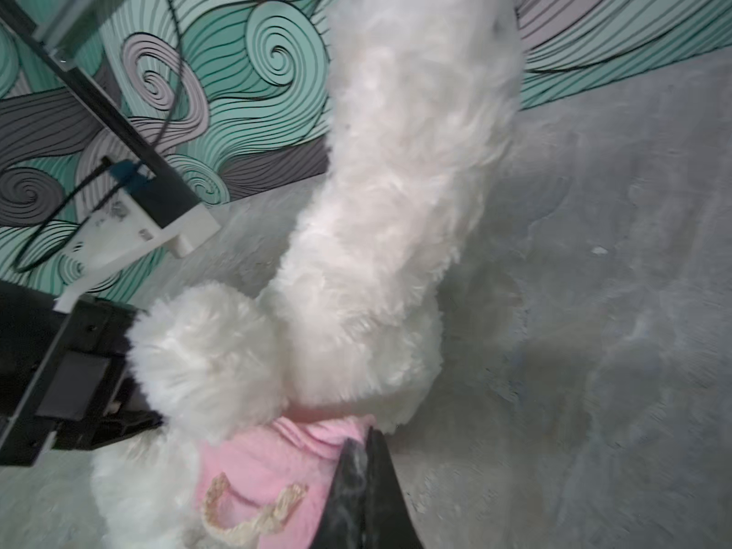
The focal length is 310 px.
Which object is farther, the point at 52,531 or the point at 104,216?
the point at 52,531

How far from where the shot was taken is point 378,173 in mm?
115

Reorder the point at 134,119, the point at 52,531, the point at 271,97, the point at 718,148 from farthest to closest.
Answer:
the point at 134,119, the point at 271,97, the point at 52,531, the point at 718,148

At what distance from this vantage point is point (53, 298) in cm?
15.1

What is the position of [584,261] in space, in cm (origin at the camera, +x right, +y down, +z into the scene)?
(17.7, -1.0, 25.1)

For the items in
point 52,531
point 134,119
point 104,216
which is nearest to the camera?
point 104,216

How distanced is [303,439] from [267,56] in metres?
0.589

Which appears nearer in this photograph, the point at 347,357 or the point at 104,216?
the point at 347,357

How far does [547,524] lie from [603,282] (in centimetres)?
16.0

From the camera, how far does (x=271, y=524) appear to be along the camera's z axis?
0.099m

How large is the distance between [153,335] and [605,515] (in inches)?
9.04

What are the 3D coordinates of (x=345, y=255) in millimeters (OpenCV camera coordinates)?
(-8, -7, 124)

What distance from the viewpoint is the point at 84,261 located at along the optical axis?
0.164 metres

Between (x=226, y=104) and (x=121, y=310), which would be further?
(x=226, y=104)

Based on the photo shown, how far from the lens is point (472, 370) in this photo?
0.237 metres

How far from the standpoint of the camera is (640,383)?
0.617ft

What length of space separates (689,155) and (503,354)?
9.35 inches

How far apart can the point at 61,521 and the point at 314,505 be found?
0.435m

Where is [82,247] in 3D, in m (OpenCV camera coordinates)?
(-0.155, -0.014, 0.168)

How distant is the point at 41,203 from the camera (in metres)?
0.584

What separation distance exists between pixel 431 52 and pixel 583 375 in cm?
20.6

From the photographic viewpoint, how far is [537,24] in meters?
0.392

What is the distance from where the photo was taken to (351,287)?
125 mm
